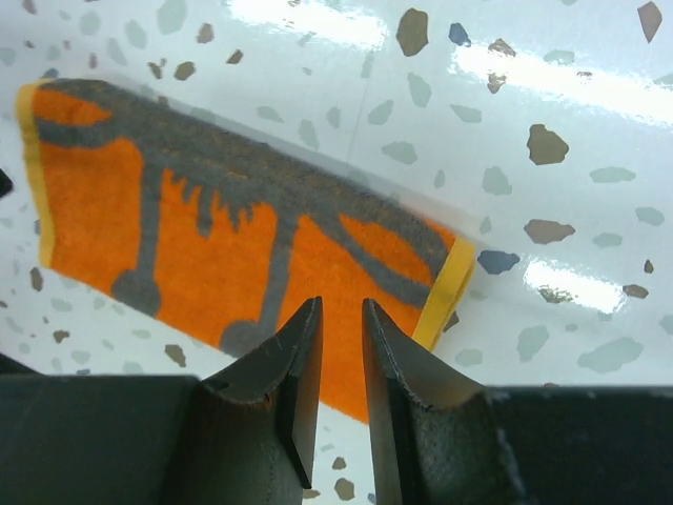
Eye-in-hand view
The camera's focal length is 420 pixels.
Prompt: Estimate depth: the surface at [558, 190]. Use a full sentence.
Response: The estimated depth of the surface at [558, 190] from the camera is 184 mm.

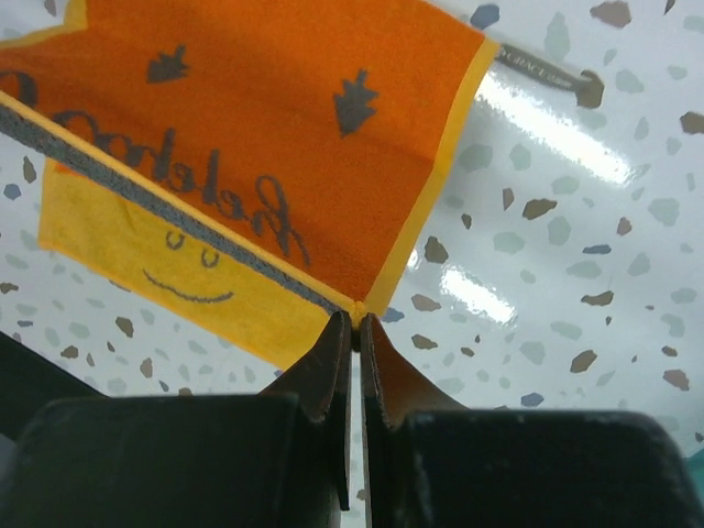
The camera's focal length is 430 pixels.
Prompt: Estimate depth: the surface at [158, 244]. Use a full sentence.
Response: The estimated depth of the surface at [158, 244] from the camera is 319 mm.

